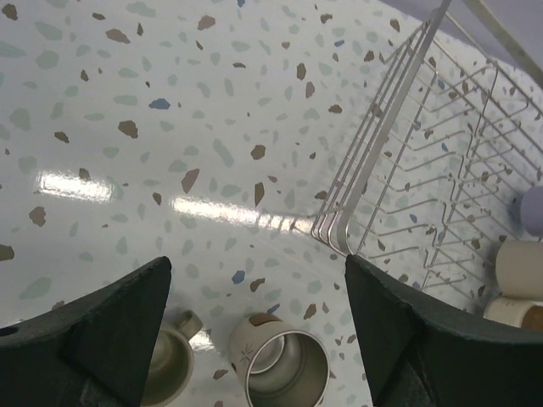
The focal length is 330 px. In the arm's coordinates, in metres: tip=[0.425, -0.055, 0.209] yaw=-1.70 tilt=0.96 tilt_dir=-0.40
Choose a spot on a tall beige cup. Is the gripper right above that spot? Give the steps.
Tall beige cup: pixel (519, 260)
Spot straight below the gripper: (196, 243)
Error right in the picture ≈ 0.421 m
Error up in the picture ≈ -0.027 m
Picture right, in the arm's axes = (cos(yaw), sin(yaw)) = (cos(-1.70), sin(-1.70)) = (-0.129, -0.992)
Picture up, in the arm's axes = (-sin(yaw), cos(yaw)) = (0.992, -0.129)
Move = error right * picture right + error up * picture up = 0.421 * (-0.129, -0.992) + (-0.027) * (0.992, -0.129) = (-0.081, -0.414) m
Target = tip + move = (0.425, -0.055) + (-0.081, -0.414) = (0.344, -0.469) m
Length of the move = sqrt((-0.081)^2 + (-0.414)^2) = 0.422 m
Lined up (within 0.02 m)? 0.422 >= 0.02, so no
